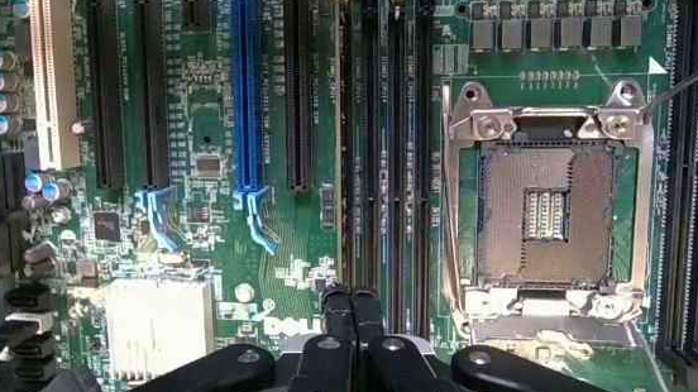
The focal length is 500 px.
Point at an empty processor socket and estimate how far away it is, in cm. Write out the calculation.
Position in the image: (544, 215)
Edges: (545, 284), (549, 141)
Span in the image = sqrt((549 - 545)**2 + (284 - 141)**2) = 143 px
Actual span ~ 5.6 cm
Depth = focal length * actual span / span in the image = 500 * 5.6 / 143 = 19.6 cm
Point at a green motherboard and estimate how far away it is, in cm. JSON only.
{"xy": [284, 324], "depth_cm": 21.3}
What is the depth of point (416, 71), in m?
0.191
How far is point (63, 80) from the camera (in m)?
0.203
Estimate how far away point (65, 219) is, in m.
0.219
